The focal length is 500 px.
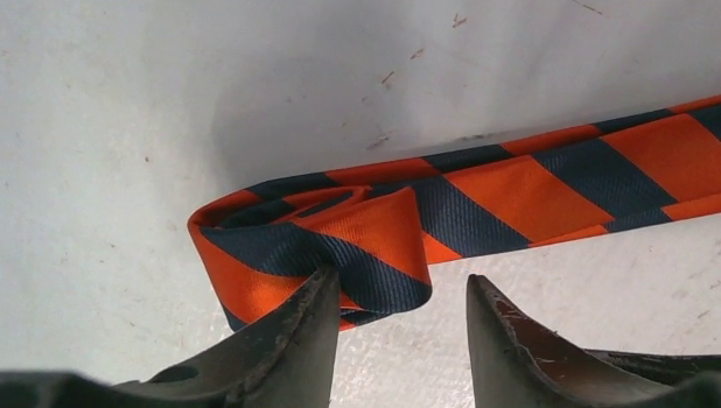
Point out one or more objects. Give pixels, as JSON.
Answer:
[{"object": "striped tie", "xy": [565, 177]}]

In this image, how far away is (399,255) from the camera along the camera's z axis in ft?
0.469

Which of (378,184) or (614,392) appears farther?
(378,184)

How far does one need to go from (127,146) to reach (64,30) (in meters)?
0.035

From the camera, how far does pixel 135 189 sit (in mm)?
171

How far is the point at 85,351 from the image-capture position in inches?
8.10

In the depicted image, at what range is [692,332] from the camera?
0.726 feet

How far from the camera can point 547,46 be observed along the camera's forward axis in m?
0.153

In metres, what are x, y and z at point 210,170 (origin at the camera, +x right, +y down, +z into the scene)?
(-0.048, -0.011, 0.169)

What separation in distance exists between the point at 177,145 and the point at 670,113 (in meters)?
0.161

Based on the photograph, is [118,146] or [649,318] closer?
[118,146]

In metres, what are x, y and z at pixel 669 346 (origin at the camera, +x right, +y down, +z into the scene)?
(0.150, 0.069, 0.226)

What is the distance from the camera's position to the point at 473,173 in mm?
168

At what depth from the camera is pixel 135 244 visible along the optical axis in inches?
7.16

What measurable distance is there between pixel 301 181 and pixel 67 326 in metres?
0.111

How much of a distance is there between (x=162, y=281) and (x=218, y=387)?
0.132 m

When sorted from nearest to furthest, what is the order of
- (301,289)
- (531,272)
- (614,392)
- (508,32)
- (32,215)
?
(614,392), (301,289), (508,32), (32,215), (531,272)

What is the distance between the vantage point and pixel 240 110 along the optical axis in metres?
0.160
